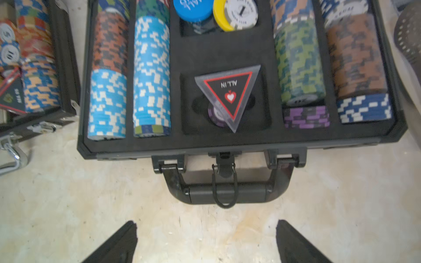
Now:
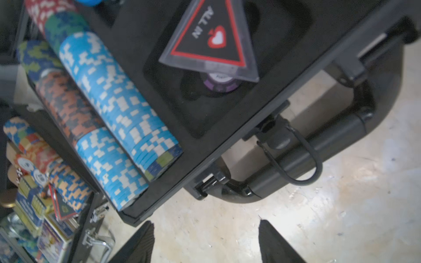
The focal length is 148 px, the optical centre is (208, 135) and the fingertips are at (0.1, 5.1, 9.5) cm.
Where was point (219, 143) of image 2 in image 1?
[194, 146]
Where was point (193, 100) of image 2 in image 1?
[196, 112]
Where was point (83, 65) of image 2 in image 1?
[151, 38]
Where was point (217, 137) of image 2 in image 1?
[195, 142]
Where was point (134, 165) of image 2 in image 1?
[128, 117]
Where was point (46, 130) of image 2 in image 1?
[58, 29]
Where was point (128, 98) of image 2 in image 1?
[161, 78]
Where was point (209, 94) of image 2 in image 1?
[206, 117]
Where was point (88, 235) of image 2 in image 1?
[9, 138]
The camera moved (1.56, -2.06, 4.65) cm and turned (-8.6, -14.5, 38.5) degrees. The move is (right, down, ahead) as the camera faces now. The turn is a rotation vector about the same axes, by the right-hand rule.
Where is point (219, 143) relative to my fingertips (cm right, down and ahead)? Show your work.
Same point in image 1: (194, 146)
Lens distortion: small
Without the rotation = (194, 146) rotated by (8.6, 14.5, -38.5) degrees = (232, 119)
Parallax in y = 119 - 143 = -24 px
Pixels from centre = 119 - 135 = -16 px
Depth = (focal length * move down - pixels from centre * move ahead) / parallax = (148 * (-2.06) - (-16) * 4.65) / (-24) = (-304.88 - (-74.4)) / (-24) = -230.48 / (-24) = 9.6 cm
Right of the camera = (x - centre x) * depth / focal length = (219 - 208) * 9.6 / 148 = 0.7 cm
Down from the camera = (y - centre y) * depth / focal length = (143 - 135) * 9.6 / 148 = 0.5 cm
Offset = (right, down, depth) - fingertips = (0.7, 0.5, 9.6) - (0.1, 5.1, 9.5) = (0.6, -4.6, 0.1) cm
Is that point where the fingertips would close? no
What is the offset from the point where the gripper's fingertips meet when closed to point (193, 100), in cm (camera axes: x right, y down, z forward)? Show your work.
Same point in image 1: (196, 112)
Lens distortion: small
Without the rotation = (196, 112) rotated by (8.6, 14.5, -38.5) degrees = (212, 91)
Parallax in x = 212 - 193 = 19 px
Pixels from centre = 212 - 208 = 4 px
Depth = (focal length * move right - pixels from centre * move ahead) / parallax = (148 * 1.56 - 4 * 4.65) / 19 = (230.88 - 18.6) / 19 = 212.28 / 19 = 11.2 cm
Right of the camera: about -1.1 cm
Down from the camera: about -2.5 cm
Offset = (right, down, depth) - fingertips = (-1.1, -2.5, 11.2) - (0.1, 5.1, 9.5) = (-1.2, -7.6, 1.7) cm
Is that point where the fingertips would close? no
